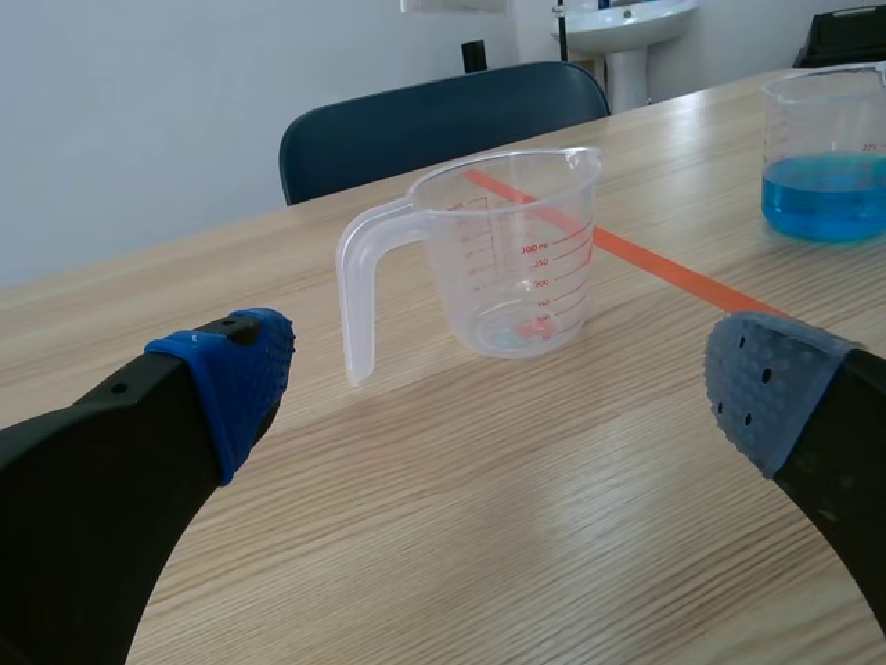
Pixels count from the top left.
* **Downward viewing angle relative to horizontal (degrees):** 31°
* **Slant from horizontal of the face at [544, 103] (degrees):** 53°
